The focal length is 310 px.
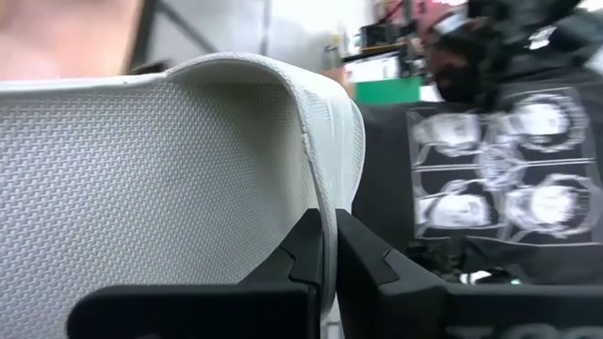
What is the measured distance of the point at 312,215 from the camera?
3.87 inches

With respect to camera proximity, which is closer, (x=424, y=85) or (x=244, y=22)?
(x=244, y=22)

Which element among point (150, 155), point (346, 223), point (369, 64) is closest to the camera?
point (346, 223)

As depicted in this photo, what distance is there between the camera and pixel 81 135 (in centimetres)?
10.6

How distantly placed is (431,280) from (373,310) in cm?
1.3

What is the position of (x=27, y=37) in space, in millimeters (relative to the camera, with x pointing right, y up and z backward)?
(-201, 99, -221)

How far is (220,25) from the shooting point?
187.9 cm

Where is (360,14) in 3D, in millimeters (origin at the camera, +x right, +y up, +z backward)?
(831, 2291, -4418)

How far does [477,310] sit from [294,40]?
3.063 m

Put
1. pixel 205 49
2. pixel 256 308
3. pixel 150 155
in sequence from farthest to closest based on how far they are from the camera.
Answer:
pixel 205 49 > pixel 150 155 > pixel 256 308

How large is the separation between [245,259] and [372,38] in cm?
456.4

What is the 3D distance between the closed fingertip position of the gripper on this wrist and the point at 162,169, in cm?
6.8

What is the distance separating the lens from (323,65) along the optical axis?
11.627 ft

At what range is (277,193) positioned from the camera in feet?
0.472

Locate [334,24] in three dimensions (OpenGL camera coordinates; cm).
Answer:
(41.7, 195.0, -400.6)

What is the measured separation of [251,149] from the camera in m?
0.133

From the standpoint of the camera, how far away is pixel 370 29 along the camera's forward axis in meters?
4.235

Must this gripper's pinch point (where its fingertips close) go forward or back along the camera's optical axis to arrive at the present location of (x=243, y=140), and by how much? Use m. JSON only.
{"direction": "forward", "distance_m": 0.021}

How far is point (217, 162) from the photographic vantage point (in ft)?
0.415

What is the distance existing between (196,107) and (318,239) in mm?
73

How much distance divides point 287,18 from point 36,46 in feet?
9.265

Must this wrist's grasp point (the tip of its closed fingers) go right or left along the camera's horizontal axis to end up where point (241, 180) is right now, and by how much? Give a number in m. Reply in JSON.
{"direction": "left", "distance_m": 0.037}

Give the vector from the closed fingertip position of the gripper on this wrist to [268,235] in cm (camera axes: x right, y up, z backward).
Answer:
(-2.6, -1.1, -3.4)

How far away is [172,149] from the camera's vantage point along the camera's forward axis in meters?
0.117

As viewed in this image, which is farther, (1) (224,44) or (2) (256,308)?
(1) (224,44)
